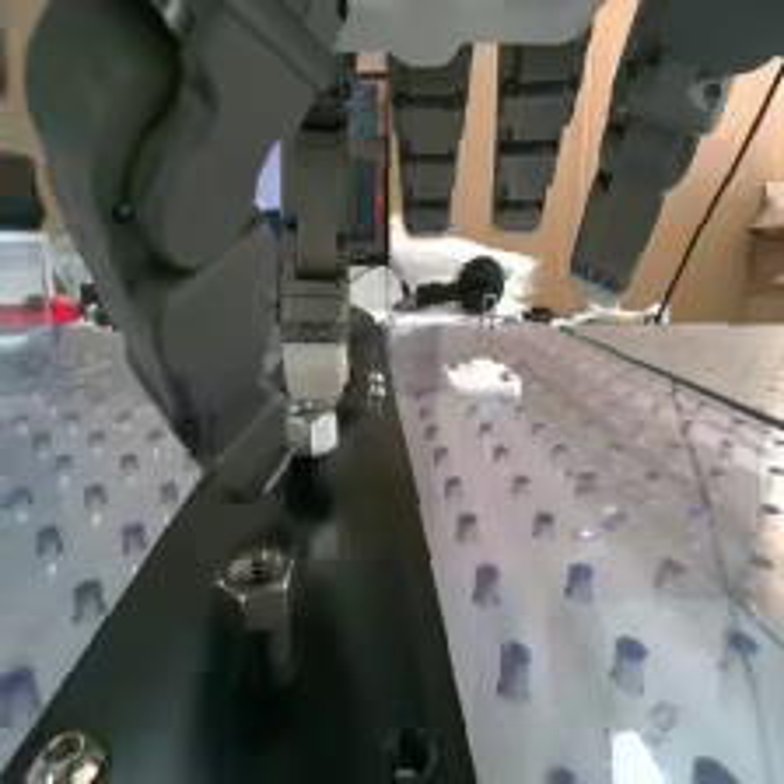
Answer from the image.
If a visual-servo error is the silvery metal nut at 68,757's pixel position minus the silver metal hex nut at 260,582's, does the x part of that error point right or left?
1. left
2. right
1
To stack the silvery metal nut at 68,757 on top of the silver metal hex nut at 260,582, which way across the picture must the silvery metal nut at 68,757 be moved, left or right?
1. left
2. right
2
